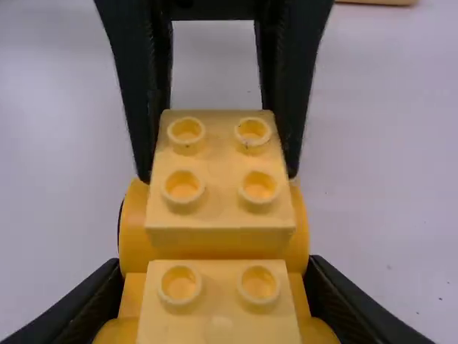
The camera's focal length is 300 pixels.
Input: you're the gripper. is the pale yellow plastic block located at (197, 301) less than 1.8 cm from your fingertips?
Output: no
